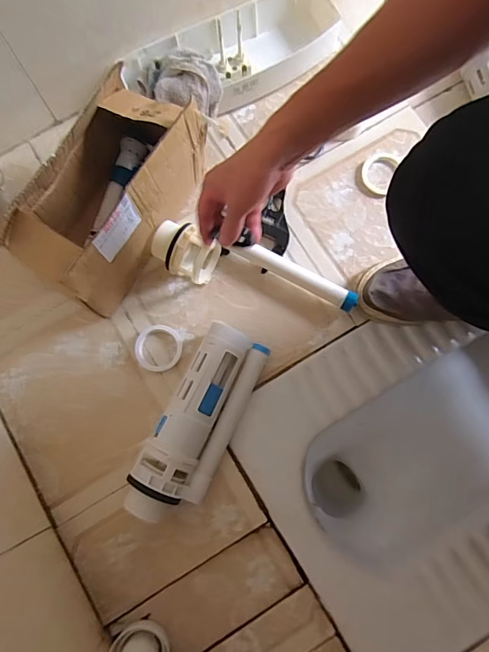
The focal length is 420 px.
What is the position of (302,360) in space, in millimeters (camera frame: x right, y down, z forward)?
(90, 53, 651)

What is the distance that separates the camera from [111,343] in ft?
2.148

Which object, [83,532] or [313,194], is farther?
[313,194]

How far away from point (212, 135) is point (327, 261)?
0.294 metres

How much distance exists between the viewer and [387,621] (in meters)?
0.571

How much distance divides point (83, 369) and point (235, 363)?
24.0 centimetres

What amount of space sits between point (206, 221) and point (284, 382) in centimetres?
26.9

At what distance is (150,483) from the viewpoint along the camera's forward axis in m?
0.537

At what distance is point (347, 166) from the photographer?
72.9cm

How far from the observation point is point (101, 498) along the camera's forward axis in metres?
0.602

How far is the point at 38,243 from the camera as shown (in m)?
0.550

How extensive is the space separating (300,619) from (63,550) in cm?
34.8

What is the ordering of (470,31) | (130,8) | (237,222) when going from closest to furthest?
(470,31) → (237,222) → (130,8)

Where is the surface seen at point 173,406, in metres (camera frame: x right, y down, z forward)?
(-0.098, 0.111, 0.573)

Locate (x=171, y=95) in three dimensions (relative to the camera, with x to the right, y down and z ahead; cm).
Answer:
(-11.2, -35.3, 64.8)

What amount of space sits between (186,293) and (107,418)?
0.228 meters

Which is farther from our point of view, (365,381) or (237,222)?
(365,381)

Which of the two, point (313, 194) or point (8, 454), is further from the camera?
point (313, 194)

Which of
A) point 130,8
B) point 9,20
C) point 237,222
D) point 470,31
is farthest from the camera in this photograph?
point 130,8

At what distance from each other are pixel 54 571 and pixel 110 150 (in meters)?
0.622

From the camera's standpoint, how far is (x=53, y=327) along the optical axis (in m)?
0.656

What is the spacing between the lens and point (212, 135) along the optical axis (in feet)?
2.377

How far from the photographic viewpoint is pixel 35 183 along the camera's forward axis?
554 millimetres
